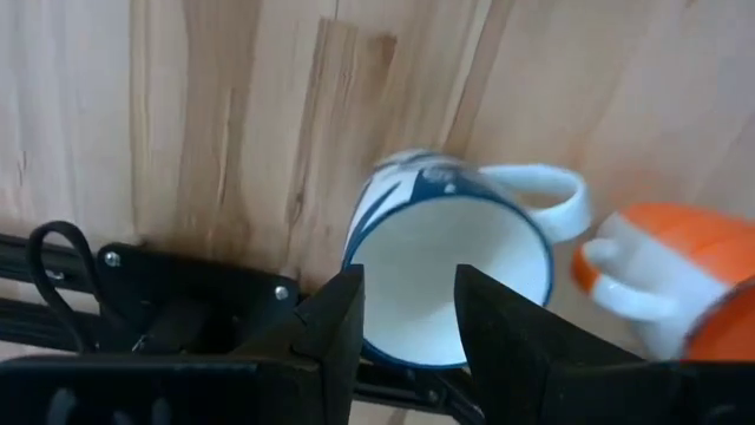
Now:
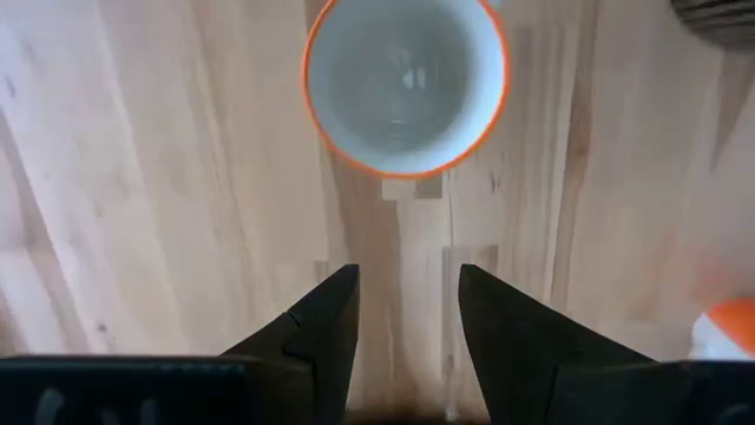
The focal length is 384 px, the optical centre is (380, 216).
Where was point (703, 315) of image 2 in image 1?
[616, 213]
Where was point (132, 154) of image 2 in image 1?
out of view
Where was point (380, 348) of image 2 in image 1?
[207, 157]
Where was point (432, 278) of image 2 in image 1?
[297, 62]
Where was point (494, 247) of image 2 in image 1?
[392, 39]
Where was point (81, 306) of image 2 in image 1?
out of view
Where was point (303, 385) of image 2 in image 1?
on the gripper
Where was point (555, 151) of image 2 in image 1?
out of view
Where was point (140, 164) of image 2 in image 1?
out of view
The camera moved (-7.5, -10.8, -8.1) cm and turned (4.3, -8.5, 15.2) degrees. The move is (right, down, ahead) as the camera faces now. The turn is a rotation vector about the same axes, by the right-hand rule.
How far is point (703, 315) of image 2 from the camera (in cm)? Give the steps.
Same point in image 1: (616, 213)
Lens distortion: small
With the camera's turn undone = (616, 213) rotated by (-4.3, 8.5, -15.2) degrees = (695, 166)
Disparity in y = 166 - 315 = -149 px
Pixels from centre = 166 - 216 = -50 px
Depth = (focal length * move down - pixels from centre * move ahead) / disparity = (384 * (-10.8) - (-50) * (-8.1)) / (-149) = (-4147.2 - 405) / (-149) = -4552.2 / (-149) = 30.6 cm
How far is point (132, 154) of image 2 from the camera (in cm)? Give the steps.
Same point in image 1: out of view, so can't triangulate
Depth: about 27.7 cm
